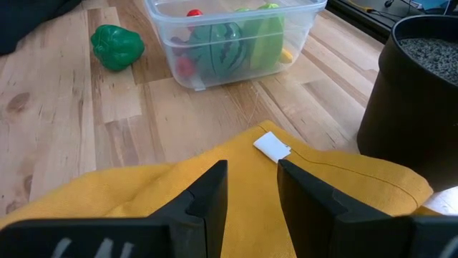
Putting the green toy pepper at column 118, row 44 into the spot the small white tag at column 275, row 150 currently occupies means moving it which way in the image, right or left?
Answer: Right
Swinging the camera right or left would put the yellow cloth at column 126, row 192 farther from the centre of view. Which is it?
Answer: Right
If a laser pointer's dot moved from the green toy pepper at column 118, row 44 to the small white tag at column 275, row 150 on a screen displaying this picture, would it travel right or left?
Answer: Right
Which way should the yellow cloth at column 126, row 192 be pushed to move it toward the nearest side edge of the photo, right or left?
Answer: Left
